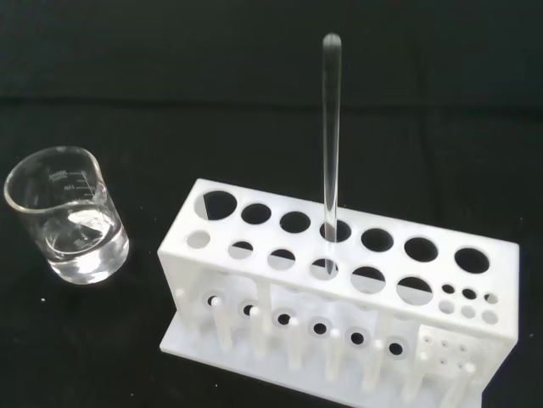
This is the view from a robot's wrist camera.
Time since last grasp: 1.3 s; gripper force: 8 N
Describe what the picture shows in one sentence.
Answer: A glass beaker with some clear liquid sits to the left of a white plastic rack holding one upright clear glass tube or rod, all on a black surface.
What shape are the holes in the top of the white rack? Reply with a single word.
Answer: Round
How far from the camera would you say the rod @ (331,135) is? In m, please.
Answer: 0.260 m.
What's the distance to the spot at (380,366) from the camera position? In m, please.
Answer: 0.339 m.
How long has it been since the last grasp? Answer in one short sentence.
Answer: It has been 1.3 s since the last grasp.
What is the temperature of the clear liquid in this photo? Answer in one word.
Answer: Unknown
